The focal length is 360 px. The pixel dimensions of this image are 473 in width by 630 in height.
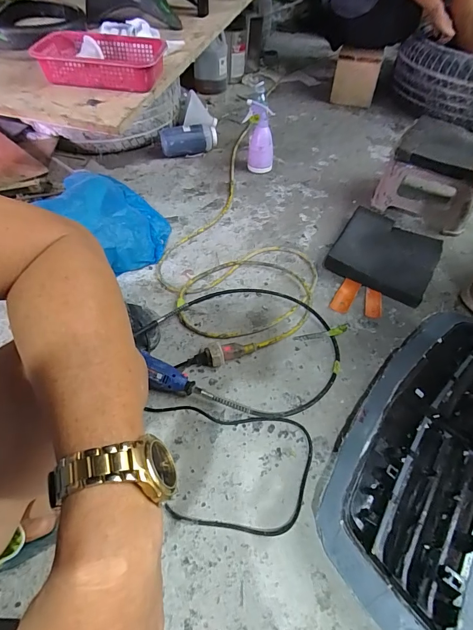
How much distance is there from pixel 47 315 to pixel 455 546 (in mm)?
640

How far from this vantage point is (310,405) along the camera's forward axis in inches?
27.61

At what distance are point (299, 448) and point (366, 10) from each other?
5.388 ft

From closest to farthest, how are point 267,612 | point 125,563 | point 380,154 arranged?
point 125,563
point 267,612
point 380,154

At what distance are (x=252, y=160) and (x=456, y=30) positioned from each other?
942 mm

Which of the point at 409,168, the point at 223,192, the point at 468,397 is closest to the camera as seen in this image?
the point at 468,397

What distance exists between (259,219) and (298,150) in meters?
0.451

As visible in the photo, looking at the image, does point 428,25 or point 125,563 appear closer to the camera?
point 125,563

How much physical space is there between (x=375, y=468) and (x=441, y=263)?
1.963ft

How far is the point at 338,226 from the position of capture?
1.025 m

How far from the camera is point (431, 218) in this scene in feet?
3.425

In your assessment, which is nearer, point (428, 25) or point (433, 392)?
point (433, 392)

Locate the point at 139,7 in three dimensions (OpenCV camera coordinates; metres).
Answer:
(-0.228, -0.726, 0.853)

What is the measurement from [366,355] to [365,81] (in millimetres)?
1264

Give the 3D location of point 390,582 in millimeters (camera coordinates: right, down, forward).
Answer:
(210, 365, 494)

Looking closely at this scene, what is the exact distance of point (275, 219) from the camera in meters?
1.069

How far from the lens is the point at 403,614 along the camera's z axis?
0.477 meters

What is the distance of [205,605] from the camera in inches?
20.00

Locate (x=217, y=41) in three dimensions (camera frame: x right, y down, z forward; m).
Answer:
(-0.079, -1.126, 1.492)

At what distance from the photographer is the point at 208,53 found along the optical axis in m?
1.469

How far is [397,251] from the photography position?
0.952m

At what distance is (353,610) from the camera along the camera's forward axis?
0.504 m

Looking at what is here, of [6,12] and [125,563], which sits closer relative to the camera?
[125,563]
